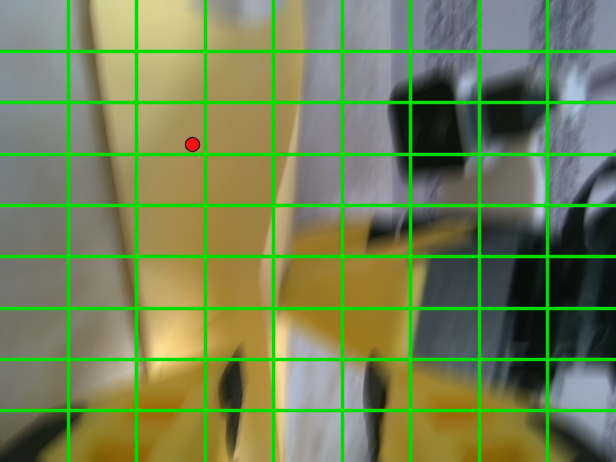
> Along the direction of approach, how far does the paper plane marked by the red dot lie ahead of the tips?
5.2 cm more.
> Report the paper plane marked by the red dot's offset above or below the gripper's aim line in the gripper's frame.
Approximately 4.4 cm up.
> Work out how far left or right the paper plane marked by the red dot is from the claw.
Approximately 3.6 cm left.
